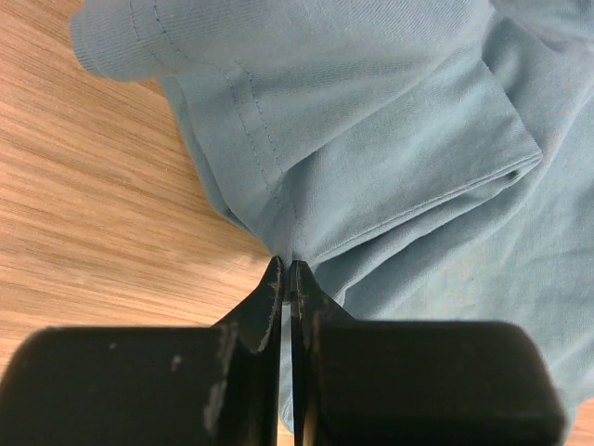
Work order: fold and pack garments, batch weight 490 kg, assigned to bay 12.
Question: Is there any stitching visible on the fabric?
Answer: Yes, lines of stitching run along parts of the fabric.

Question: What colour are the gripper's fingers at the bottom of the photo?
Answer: The gripper's fingers are black.

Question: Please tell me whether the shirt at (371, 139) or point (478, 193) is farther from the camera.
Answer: point (478, 193)

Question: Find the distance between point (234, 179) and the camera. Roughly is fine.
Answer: 5 in

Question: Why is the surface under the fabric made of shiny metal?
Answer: The surface isn't shiny metal; it has a visible wood grain.

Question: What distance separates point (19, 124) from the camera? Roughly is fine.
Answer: 4 in

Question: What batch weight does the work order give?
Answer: 490 kg

